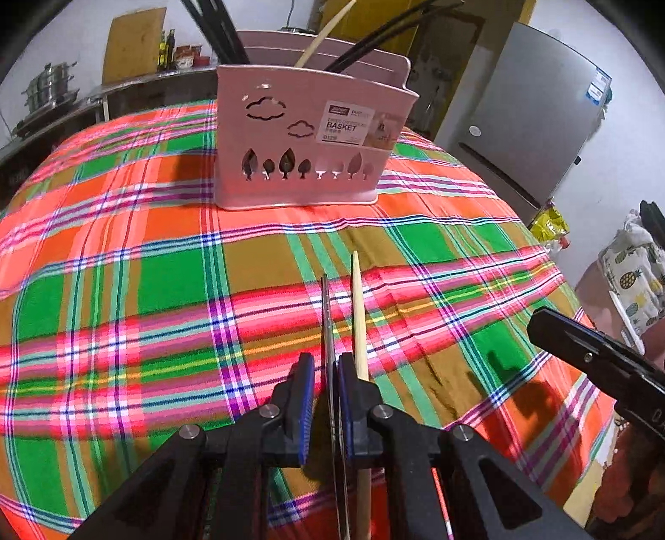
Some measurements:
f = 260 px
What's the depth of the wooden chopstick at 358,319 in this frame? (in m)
Its depth is about 0.144 m.

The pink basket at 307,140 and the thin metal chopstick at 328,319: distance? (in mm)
123 mm

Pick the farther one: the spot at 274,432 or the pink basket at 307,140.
That would be the pink basket at 307,140.

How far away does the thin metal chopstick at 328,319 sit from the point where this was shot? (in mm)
About 142 mm from the camera.

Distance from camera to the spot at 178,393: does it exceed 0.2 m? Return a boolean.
false

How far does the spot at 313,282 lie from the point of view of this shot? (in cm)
Close to 15.7 cm.

